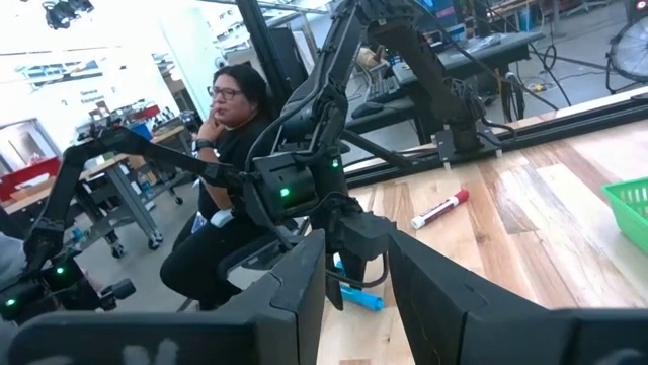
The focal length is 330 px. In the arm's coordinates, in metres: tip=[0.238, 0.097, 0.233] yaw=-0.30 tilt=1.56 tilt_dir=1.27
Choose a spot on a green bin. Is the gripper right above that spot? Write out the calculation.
Green bin: at (626, 193)
Spot straight below the gripper: below the picture
Offset right in the picture: about 0.306 m
Offset up in the picture: about 0.264 m
Picture right, in the arm's axes = (cos(yaw), sin(yaw)) = (cos(-0.30), sin(-0.30)) = (0.955, -0.296)
Picture up, in the arm's axes = (-sin(yaw), cos(yaw)) = (0.296, 0.955)
Move = offset right * picture right + offset up * picture up = 0.306 * (0.955, -0.296) + 0.264 * (0.296, 0.955) = (0.370, 0.162) m
New position = tip + move = (0.238, 0.097) + (0.370, 0.162) = (0.608, 0.259) m
Distance to move = sqrt(0.370^2 + 0.162^2) = 0.404 m
Lined up (within 0.02 m)? 0.404 >= 0.02, so no
